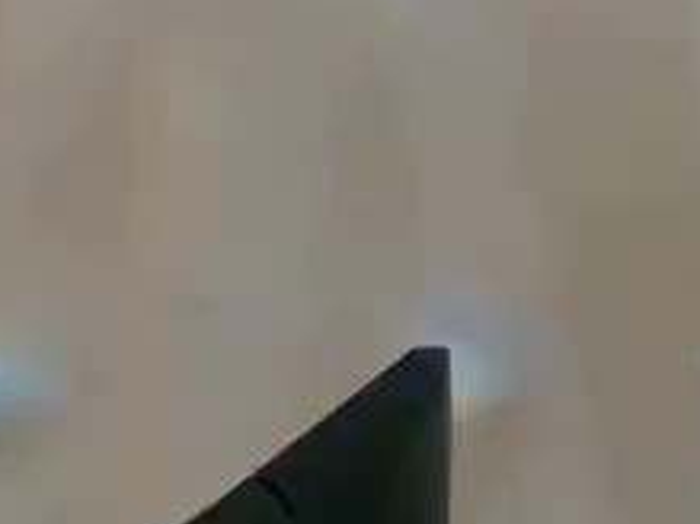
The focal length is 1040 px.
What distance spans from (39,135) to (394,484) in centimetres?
21.1

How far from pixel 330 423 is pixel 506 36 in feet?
0.585

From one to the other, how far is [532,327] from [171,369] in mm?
79

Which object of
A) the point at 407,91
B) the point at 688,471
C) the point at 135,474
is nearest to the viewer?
the point at 688,471

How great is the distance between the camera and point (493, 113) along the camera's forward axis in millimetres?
239

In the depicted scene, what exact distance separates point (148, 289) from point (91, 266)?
16 mm

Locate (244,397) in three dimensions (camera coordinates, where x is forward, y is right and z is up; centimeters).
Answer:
(22.6, -2.2, -2.9)

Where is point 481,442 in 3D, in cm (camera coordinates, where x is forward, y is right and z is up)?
(21.1, 2.7, -3.7)

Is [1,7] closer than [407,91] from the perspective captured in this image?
No

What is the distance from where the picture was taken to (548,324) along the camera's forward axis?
217mm

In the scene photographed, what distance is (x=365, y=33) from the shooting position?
0.838 ft

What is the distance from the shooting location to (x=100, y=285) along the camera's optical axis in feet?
0.801

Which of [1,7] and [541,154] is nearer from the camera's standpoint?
[541,154]

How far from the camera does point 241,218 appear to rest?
0.797 feet

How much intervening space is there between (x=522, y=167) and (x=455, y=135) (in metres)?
0.018

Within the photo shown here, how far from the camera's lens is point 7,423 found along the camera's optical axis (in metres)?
0.235

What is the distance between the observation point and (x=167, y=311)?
0.238 meters

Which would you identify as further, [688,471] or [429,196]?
[429,196]

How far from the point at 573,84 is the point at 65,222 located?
4.88 inches

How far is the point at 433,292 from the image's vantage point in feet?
0.739

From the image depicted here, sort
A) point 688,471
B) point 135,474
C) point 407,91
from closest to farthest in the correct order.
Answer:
point 688,471, point 135,474, point 407,91

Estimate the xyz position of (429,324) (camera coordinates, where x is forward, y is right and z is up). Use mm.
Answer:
(223, 18, -13)

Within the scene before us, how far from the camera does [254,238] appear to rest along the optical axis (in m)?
0.240
